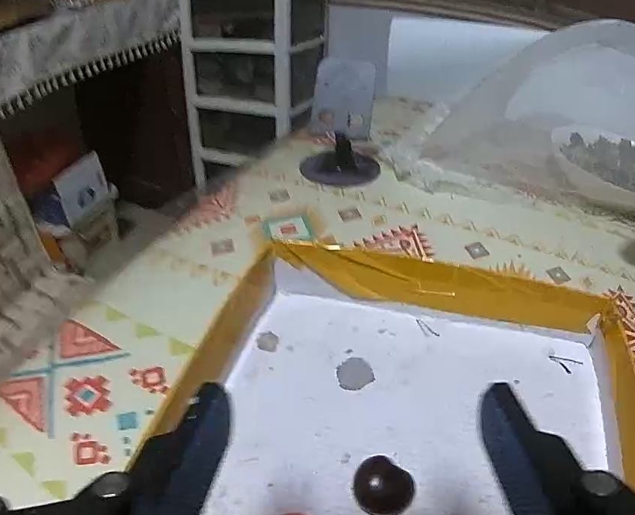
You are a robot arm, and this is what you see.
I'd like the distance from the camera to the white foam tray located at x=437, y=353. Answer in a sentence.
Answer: The scene depth at the white foam tray located at x=437, y=353 is 27.5cm.
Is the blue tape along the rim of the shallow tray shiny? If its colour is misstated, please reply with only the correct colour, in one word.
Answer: Yellow
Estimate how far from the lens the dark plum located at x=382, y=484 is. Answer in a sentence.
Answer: From the viewpoint of this photo, the dark plum located at x=382, y=484 is 18.7cm away.
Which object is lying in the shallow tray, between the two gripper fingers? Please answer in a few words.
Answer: A dark, shiny, round object
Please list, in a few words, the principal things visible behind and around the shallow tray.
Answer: Patterned tablecloth, white rack, translucent dome cover, dark round stand
